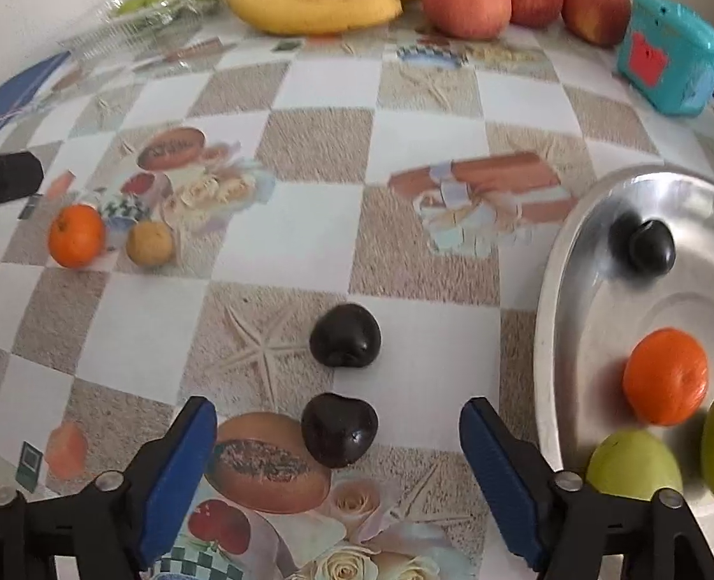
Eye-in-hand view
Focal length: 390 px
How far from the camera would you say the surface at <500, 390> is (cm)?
It's roughly 14.5 cm from the lens.
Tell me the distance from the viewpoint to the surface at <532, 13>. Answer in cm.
About 26.0 cm.
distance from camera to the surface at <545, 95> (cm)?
Looks like 22.4 cm.
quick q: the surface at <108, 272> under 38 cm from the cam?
Yes
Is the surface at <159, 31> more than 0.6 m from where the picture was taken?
No
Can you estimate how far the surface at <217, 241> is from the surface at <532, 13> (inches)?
Estimated: 12.9 in.
